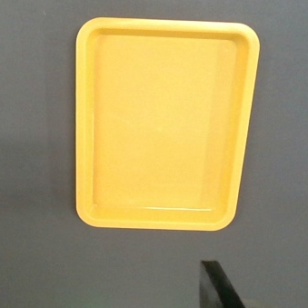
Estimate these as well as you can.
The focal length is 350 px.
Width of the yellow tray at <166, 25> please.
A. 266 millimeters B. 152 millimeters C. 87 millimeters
A. 266 millimeters
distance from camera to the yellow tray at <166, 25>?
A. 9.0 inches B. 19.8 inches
B. 19.8 inches
